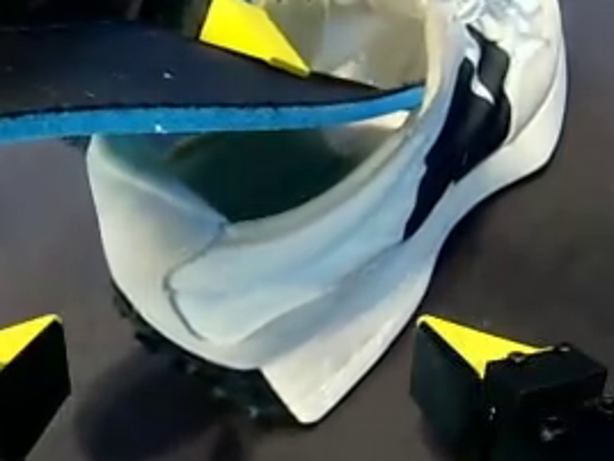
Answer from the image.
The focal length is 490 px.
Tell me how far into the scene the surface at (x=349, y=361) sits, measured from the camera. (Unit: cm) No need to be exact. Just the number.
18

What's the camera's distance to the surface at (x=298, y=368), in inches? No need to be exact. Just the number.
7

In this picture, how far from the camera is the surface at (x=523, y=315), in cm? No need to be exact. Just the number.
18

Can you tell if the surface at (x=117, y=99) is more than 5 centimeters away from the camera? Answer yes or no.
yes

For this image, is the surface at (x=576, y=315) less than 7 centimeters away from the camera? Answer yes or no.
no

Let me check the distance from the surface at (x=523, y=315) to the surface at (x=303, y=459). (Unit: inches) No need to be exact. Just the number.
4

